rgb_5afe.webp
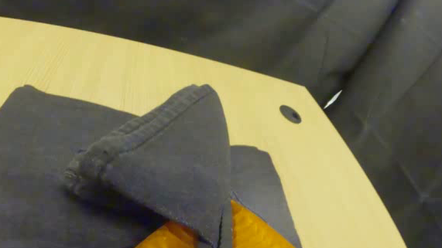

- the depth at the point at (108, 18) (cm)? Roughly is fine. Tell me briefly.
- That's 54 centimeters.
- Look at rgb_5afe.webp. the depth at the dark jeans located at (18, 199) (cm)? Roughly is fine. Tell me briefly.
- It's 15 centimeters away.
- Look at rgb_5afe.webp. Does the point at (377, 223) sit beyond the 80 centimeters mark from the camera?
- No
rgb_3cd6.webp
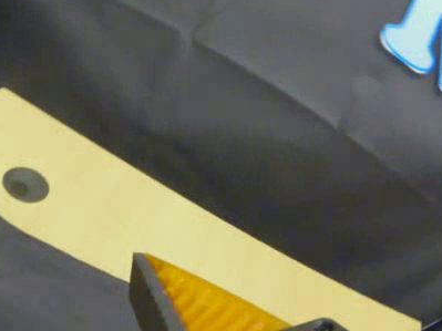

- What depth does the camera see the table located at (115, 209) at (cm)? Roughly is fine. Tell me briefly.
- It's about 46 centimeters away.
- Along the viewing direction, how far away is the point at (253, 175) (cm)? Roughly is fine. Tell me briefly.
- About 76 centimeters from the camera.
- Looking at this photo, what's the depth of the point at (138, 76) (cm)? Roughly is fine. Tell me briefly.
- Somewhere near 69 centimeters.
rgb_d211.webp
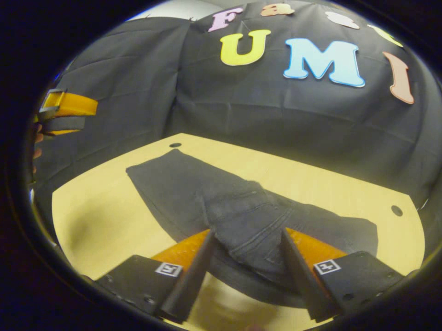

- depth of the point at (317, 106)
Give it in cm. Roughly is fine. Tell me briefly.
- Roughly 42 centimeters.
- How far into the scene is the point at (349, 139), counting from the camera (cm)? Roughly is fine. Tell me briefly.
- I'd say 38 centimeters.
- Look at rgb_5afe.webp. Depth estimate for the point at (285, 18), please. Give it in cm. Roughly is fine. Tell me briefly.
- Its depth is about 67 centimeters.
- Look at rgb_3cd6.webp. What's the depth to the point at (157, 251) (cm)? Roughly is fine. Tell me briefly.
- Roughly 46 centimeters.
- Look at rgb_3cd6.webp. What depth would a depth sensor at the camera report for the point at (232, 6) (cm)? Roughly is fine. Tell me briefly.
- Maybe 62 centimeters.
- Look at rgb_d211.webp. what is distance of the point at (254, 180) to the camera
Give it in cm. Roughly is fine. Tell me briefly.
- The depth is 33 centimeters.
